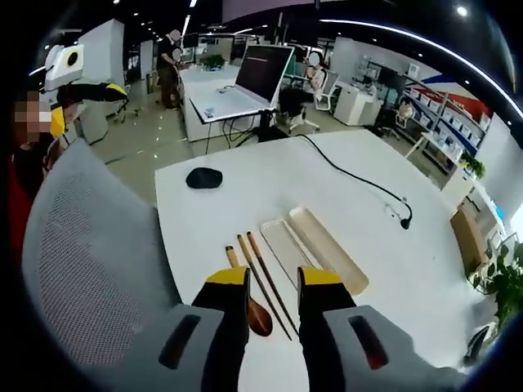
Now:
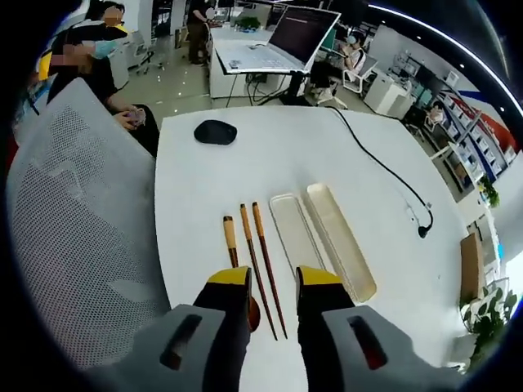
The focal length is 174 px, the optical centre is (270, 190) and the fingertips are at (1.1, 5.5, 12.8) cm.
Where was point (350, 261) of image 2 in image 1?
[340, 264]
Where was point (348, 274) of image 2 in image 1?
[340, 275]
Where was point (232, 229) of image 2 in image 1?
[234, 255]
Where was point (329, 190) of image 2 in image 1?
[309, 210]
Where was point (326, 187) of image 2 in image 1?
[305, 208]
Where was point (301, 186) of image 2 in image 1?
[284, 211]
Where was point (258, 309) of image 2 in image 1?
[270, 318]
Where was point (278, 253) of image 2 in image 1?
[276, 268]
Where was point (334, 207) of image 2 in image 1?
[315, 223]
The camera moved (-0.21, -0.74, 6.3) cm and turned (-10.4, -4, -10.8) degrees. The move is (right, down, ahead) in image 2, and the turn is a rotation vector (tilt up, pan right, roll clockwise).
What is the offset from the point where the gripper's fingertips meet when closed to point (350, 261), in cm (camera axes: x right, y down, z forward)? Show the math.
Match in image 1: (340, 264)
Lens distortion: too large to triangulate
Estimated depth ≈ 26.4 cm
Right of the camera ≈ 14.2 cm
Down from the camera ≈ 12.5 cm
Offset = (right, down, depth) - fingertips = (14.2, 12.5, 26.4) - (1.1, 5.5, 12.8) = (13.1, 7.0, 13.6) cm
If I closed now, would that point be between the fingertips? no
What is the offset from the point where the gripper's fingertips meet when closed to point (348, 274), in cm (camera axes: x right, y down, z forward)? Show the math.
Match in image 1: (340, 275)
Lens distortion: too large to triangulate
Estimated depth ≈ 25.3 cm
Right of the camera ≈ 13.5 cm
Down from the camera ≈ 14.6 cm
Offset = (right, down, depth) - fingertips = (13.5, 14.6, 25.3) - (1.1, 5.5, 12.8) = (12.4, 9.1, 12.5) cm
If I closed now, would that point be between the fingertips? no
